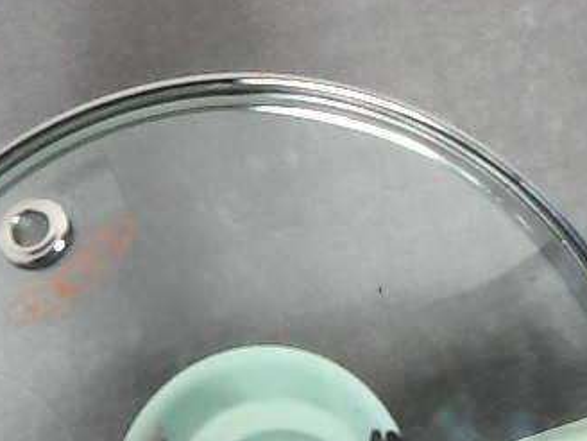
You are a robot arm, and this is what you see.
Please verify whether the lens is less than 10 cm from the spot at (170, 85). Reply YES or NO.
NO.
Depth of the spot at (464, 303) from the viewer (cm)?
The spot at (464, 303) sits about 39.6 cm away.
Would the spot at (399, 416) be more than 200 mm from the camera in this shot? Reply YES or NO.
YES.
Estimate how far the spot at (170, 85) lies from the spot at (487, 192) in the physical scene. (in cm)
Somewhere around 7.1 cm.
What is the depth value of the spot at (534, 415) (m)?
About 0.381 m from the camera.
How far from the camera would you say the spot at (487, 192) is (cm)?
About 17.8 cm.
